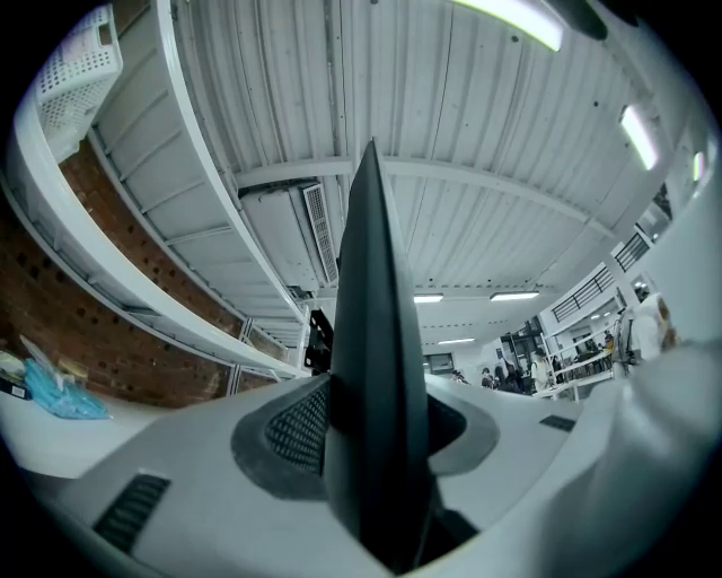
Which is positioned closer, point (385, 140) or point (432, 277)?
point (385, 140)

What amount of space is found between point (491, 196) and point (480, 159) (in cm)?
47.1

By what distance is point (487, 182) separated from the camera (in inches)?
44.39

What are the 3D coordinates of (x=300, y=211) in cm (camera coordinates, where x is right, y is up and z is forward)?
(-54.3, 69.9, 138.8)

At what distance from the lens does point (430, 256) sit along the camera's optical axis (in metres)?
2.224

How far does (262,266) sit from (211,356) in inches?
34.66

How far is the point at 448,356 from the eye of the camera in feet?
18.482

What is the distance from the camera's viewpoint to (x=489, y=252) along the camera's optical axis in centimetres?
209.5

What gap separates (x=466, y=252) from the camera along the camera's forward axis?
212.2 cm

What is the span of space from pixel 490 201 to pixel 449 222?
521 millimetres

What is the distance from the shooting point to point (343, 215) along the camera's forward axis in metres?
1.725

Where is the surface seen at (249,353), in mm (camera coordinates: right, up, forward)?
(-498, -285, 653)

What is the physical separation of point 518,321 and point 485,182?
5659mm

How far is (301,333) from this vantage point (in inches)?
52.61

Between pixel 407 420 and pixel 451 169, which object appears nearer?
pixel 407 420

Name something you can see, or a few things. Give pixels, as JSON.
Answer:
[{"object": "screen", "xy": [378, 340]}]

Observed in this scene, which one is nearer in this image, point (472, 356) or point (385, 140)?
point (385, 140)

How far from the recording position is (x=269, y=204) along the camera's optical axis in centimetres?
124.6
